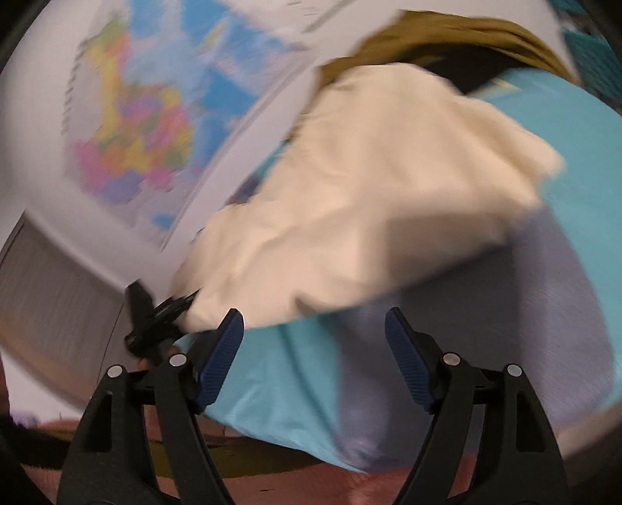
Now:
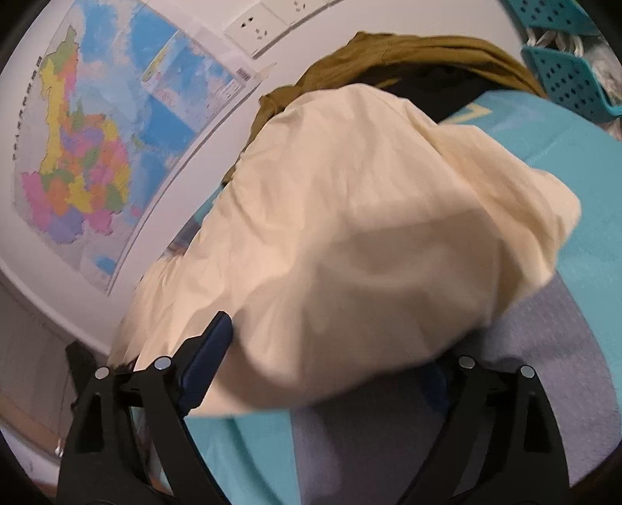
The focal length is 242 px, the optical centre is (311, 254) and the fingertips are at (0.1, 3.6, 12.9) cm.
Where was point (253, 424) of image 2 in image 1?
[305, 328]
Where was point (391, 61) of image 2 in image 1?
[433, 41]
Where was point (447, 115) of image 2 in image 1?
[477, 87]
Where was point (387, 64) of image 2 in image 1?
[431, 43]
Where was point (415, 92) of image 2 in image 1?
[452, 67]
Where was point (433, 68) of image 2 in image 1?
[468, 48]
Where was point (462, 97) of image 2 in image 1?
[491, 72]
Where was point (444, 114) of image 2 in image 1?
[475, 86]
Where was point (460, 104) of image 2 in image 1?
[488, 78]
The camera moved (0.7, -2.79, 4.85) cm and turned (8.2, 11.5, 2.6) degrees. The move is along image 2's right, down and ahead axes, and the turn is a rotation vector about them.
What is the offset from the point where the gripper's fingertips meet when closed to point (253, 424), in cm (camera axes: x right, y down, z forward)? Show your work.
Match in image 1: (305, 328)
Lens distortion: too large to triangulate
Depth ≈ 13.7 cm
Right of the camera ≈ -4.1 cm
Down from the camera ≈ 12.1 cm
Offset = (right, down, depth) − fingertips = (-4.1, 12.1, 13.7) − (0.1, 3.6, 12.9) = (-4.2, 8.5, 0.8) cm
Between the fingers? no
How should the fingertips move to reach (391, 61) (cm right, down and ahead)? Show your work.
Match in image 1: (433, 41)
Lens distortion: too large to triangulate
Depth ≈ 18.4 cm
Right of the camera ≈ 8.4 cm
Down from the camera ≈ -20.4 cm
Offset = (right, down, depth) − fingertips = (8.4, -20.4, 18.4) − (0.1, 3.6, 12.9) = (8.3, -24.0, 5.5) cm
Between the fingers? no
